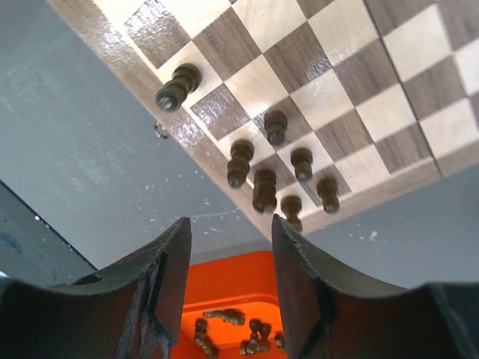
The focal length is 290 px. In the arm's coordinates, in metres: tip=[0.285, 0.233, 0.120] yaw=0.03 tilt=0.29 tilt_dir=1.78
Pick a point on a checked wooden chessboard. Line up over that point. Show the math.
Checked wooden chessboard: pixel (371, 78)
Spot straight below the gripper: (236, 180)
Offset right in the picture ≈ 0.079 m
Offset up in the picture ≈ 0.056 m
Picture right, in the arm's axes = (cos(yaw), sin(yaw)) = (cos(0.03), sin(0.03)) = (1.000, 0.030)
Picture up, in the arm's axes = (-sin(yaw), cos(yaw)) = (-0.030, 1.000)
Move = offset right × picture right + offset up × picture up = 0.079 × (1.000, 0.030) + 0.056 × (-0.030, 1.000) = (0.077, 0.058) m
Goal = tip + move = (0.285, 0.233) + (0.077, 0.058) = (0.362, 0.291) m
Distance to move = √(0.077² + 0.058²) = 0.096 m
Lined up before the move (within 0.02 m)? 0.096 ≥ 0.02, so no
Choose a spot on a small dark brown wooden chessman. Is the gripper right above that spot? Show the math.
Small dark brown wooden chessman: pixel (185, 80)
Spot straight below the gripper: (236, 180)
Offset right in the picture ≈ -0.031 m
Offset up in the picture ≈ 0.055 m
Picture right, in the arm's axes = (cos(yaw), sin(yaw)) = (cos(0.03), sin(0.03)) = (1.000, 0.030)
Picture up, in the arm's axes = (-sin(yaw), cos(yaw)) = (-0.030, 1.000)
Move = offset right × picture right + offset up × picture up = -0.031 × (1.000, 0.030) + 0.055 × (-0.030, 1.000) = (-0.033, 0.054) m
Goal = tip + move = (0.285, 0.233) + (-0.033, 0.054) = (0.252, 0.287) m
Distance to move = √((-0.033)² + 0.054²) = 0.063 m
Lined up (within 0.02 m)? 0.063 ≥ 0.02, so no
